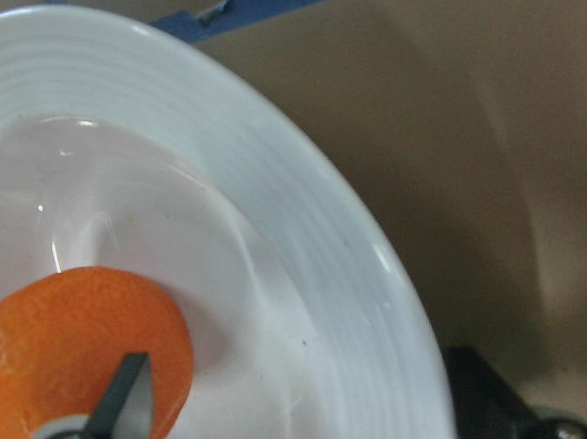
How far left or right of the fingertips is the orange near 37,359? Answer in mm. Left by 74 mm
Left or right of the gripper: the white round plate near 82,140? Left
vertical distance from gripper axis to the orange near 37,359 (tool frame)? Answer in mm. Up by 12 mm
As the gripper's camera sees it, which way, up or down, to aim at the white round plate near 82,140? Up
